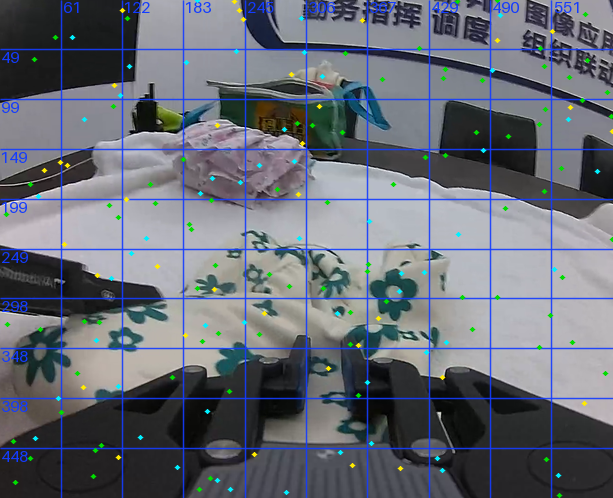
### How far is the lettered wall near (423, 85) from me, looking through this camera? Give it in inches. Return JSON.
{"value_in": 86.0}

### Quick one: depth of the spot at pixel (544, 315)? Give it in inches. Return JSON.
{"value_in": 9.3}

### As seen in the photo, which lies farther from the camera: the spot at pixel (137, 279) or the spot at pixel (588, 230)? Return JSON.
{"value": "spot at pixel (588, 230)"}

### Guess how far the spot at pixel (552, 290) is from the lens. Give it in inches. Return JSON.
{"value_in": 10.7}

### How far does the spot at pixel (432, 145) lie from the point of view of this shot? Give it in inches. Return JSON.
{"value_in": 91.9}

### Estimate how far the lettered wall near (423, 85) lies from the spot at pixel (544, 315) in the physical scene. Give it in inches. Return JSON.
{"value_in": 93.5}

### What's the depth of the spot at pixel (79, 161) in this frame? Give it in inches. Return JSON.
{"value_in": 24.8}

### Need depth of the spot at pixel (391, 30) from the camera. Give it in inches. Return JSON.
{"value_in": 82.1}

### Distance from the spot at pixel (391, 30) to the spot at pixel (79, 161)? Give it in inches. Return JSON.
{"value_in": 88.9}

